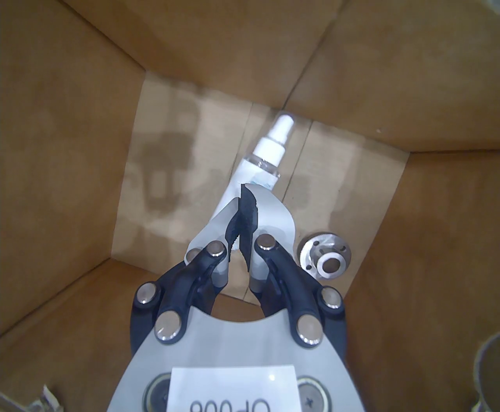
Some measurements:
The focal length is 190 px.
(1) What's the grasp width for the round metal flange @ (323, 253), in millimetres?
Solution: 57 mm
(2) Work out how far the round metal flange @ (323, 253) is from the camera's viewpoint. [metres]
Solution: 0.190 m
